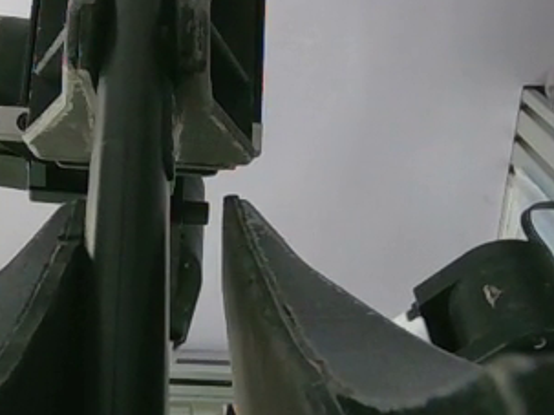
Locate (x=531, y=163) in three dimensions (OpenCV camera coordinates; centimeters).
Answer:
(20.9, -3.9, 69.4)

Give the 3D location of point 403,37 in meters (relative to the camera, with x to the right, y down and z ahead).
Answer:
(0.103, -0.142, 0.667)

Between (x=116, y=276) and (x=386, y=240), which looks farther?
(x=386, y=240)

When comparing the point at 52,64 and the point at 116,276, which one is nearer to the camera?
the point at 116,276

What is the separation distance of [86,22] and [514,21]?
585mm

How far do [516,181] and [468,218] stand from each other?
0.06 m

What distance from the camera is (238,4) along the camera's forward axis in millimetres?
229

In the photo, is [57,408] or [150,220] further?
[150,220]

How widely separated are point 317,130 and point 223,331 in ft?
0.75

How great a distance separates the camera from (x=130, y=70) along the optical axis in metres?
0.14

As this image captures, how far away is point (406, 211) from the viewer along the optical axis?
0.74 m

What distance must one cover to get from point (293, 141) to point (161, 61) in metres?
0.56

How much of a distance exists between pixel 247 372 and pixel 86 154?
11.8 cm

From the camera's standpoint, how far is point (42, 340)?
83mm

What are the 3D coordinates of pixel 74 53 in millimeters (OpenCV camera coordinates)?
(-39, -29, 145)

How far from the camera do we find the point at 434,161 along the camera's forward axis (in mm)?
724

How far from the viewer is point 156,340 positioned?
4.34 inches

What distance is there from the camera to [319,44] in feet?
2.17

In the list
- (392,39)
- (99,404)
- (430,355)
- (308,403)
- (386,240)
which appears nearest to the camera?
(308,403)

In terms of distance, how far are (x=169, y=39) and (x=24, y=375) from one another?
0.301ft

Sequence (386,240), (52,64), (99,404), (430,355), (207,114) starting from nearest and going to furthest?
(430,355)
(99,404)
(207,114)
(52,64)
(386,240)

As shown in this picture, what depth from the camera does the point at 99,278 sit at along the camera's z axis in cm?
11.3

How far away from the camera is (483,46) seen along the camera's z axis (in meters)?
0.68
